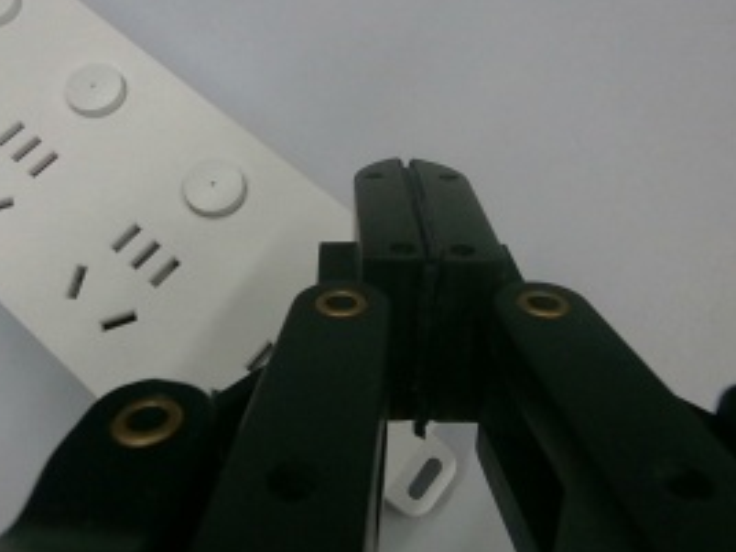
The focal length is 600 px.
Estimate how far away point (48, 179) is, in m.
0.141
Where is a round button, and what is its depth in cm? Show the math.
Location: (215, 179)
Endpoints: (185, 189), (245, 189)
Size in the image = 245 - 185 = 60 px
True size ≈ 1.4 cm
Distance = focal length × true size / size in the image = 600 × 1.4 / 60 = 14.0 cm
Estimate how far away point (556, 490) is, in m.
0.067
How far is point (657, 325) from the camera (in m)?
0.167
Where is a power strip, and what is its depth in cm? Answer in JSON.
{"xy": [138, 229], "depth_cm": 13.8}
